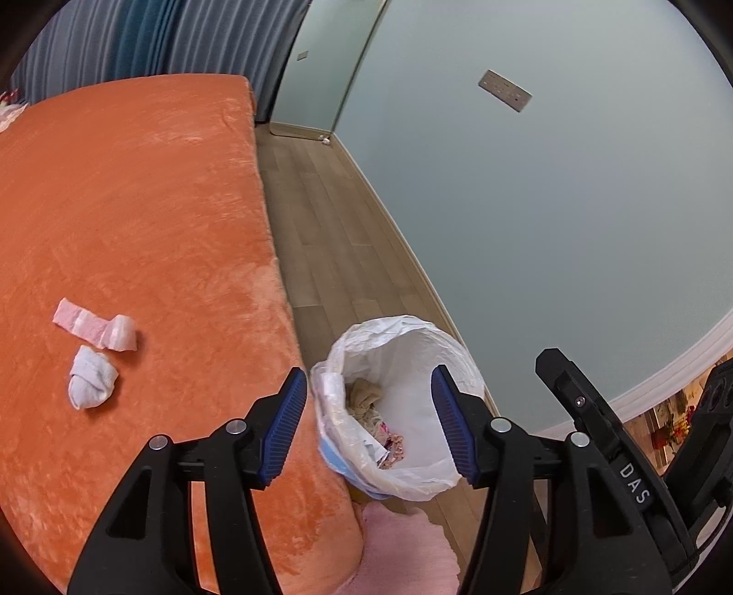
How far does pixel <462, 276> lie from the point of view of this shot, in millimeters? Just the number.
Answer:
1107
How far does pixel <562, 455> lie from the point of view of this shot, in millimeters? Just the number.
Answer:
63
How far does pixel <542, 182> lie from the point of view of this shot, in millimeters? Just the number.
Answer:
758
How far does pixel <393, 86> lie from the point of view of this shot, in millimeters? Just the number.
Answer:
1277
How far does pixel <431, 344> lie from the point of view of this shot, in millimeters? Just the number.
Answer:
442
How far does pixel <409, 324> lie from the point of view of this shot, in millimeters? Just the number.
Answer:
411
